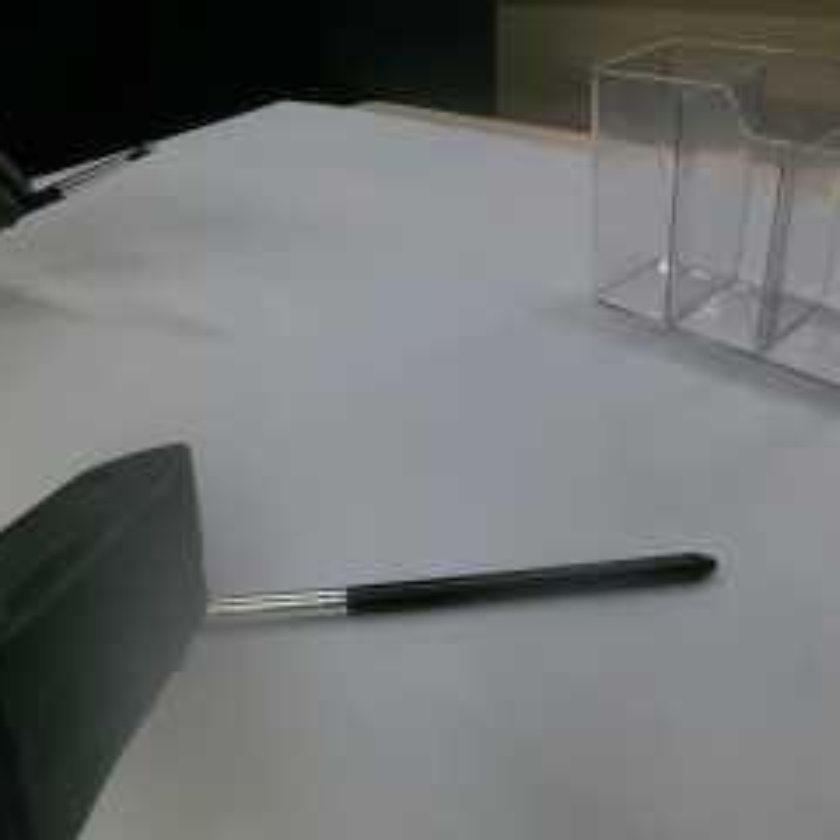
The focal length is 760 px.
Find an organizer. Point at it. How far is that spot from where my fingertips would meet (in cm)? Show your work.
Where the fingertips would meet: pixel (559, 462), depth: about 11.2 cm
Organizer: pixel (782, 155), depth: about 25.1 cm
Forward = object depth - fingertip depth = 25.1 - 11.2 = 13.9 cm
Right of the fingertips: about 8.5 cm
Down from the fingertips: about -9.4 cm
Straight-line distance = sqrt(forward^2 + right^2 + down^2) = sqrt(13.9^2 + 8.5^2 + (-9.4)^2) = 18.8 cm
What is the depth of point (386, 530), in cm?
23.7
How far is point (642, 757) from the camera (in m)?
0.17
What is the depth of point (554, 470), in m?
0.26
